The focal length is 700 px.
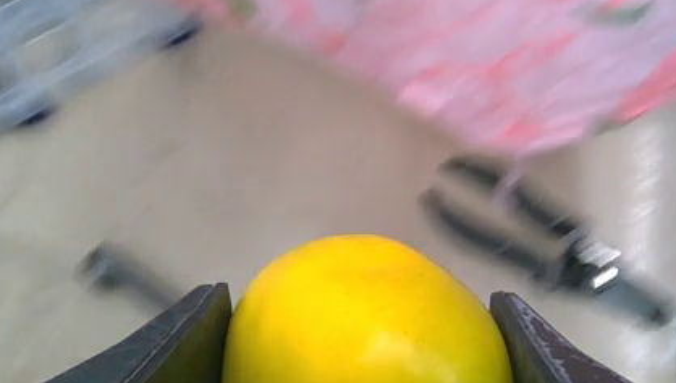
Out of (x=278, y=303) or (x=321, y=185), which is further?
(x=321, y=185)

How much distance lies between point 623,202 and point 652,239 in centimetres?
3.1

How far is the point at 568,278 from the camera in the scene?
1.433 ft

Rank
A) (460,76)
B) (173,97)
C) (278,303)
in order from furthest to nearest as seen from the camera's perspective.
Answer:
(173,97) → (460,76) → (278,303)

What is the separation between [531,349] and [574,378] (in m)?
0.01

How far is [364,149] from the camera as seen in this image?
0.49m

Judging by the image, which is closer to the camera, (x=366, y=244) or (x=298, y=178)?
(x=366, y=244)

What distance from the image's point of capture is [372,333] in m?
0.11

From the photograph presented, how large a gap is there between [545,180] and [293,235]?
0.18 m

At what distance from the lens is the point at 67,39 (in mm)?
531

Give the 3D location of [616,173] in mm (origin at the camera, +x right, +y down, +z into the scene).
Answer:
(193, -12, 465)

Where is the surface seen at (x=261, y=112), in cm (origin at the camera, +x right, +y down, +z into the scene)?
(-5.3, -5.6, 50.1)

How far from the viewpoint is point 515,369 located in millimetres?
118

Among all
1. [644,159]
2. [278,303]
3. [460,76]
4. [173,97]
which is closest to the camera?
[278,303]

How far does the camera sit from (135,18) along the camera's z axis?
1.746 ft

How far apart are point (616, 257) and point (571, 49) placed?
6.88 inches

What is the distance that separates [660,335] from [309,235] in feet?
0.78

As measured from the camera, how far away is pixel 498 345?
4.77 inches

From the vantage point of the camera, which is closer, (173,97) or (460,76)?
(460,76)

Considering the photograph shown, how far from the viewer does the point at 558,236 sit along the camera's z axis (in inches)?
17.64

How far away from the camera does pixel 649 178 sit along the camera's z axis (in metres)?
0.46

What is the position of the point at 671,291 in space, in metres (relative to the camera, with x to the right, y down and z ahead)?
(0.219, 0.066, 0.436)

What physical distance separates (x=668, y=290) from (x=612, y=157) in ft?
0.32
